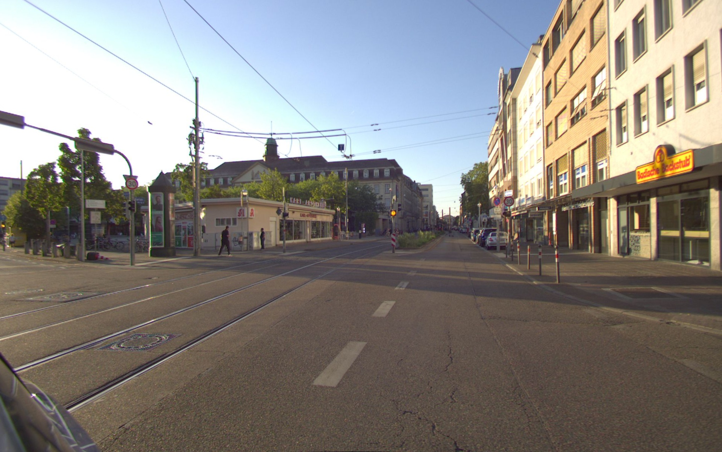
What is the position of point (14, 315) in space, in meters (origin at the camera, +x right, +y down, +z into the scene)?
(-6.58, 1.70, 7.23)

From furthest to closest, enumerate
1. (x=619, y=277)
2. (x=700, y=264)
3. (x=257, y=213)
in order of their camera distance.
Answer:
(x=257, y=213), (x=700, y=264), (x=619, y=277)

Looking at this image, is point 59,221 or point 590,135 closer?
point 590,135

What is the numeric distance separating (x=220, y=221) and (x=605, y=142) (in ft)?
86.3

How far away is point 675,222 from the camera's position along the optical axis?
45.4ft

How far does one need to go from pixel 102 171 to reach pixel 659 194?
3131 cm

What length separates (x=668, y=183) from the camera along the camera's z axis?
1234 centimetres

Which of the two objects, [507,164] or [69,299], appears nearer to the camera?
[69,299]

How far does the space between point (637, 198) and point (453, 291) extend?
12085 millimetres

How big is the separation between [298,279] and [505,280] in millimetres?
6476

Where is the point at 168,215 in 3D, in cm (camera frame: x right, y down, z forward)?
(-1196, -57, 2403)

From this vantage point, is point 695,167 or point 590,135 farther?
point 590,135

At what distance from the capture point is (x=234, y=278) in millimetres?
12288

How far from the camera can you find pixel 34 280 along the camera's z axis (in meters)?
13.5

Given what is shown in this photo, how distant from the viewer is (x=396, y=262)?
1898cm

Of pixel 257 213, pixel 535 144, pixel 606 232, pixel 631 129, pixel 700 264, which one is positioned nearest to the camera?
pixel 700 264

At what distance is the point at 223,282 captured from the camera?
11467mm

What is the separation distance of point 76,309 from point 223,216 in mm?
23261

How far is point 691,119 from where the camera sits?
1191 cm

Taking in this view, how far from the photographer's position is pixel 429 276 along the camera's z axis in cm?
1274

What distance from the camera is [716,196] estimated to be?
10.8m

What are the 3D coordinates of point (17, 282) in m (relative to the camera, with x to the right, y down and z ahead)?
(-11.64, 1.94, 12.93)

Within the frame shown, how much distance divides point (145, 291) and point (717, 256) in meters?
16.0
